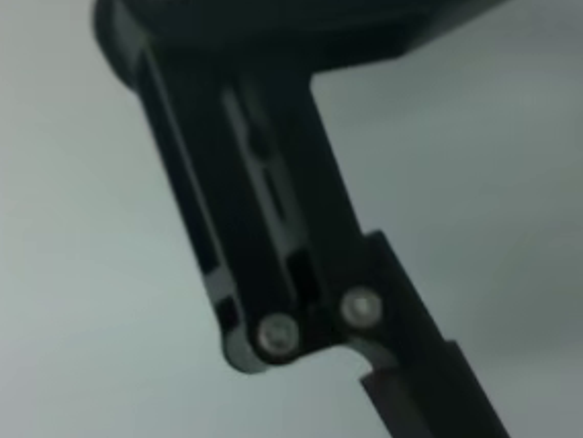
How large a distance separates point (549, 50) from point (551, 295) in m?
0.07

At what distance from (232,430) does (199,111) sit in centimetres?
11.8

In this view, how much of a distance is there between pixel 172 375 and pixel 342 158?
2.53 inches

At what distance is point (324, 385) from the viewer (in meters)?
0.25

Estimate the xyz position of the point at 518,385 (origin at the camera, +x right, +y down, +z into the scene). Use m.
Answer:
(0.045, 0.033, 0.246)

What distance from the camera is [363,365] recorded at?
9.82 inches

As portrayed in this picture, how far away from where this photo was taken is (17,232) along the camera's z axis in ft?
0.88

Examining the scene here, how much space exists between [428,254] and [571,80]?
0.192 ft

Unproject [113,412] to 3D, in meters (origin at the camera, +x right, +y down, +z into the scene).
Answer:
(-0.035, 0.038, 0.245)

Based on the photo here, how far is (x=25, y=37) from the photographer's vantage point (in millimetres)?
299

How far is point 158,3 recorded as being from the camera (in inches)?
5.20

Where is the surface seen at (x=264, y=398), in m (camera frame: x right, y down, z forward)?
(-0.005, 0.036, 0.246)

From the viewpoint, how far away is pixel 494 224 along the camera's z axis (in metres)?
0.27

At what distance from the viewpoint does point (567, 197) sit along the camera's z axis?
0.887 feet

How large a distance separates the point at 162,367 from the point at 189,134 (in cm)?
12.1

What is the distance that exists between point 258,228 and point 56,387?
0.404ft

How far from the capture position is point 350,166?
0.907 ft

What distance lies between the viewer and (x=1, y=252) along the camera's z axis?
267mm
